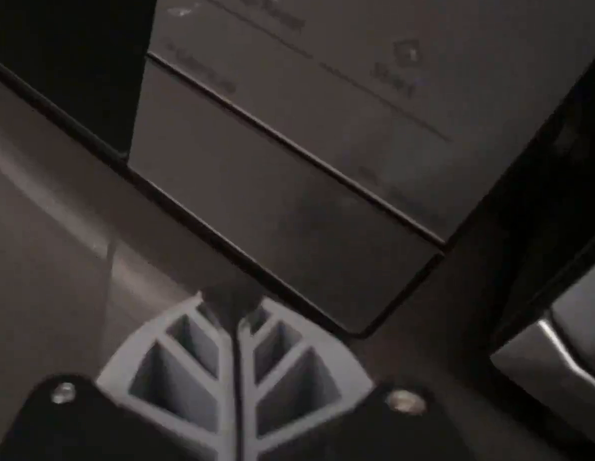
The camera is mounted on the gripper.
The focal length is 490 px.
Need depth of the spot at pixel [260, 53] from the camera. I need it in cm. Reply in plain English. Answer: I'd say 10.0cm.
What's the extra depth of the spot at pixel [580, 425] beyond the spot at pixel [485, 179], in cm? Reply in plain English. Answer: Depth difference is 2.5cm.
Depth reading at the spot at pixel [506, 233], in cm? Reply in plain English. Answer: The spot at pixel [506, 233] sits about 20.7cm away.
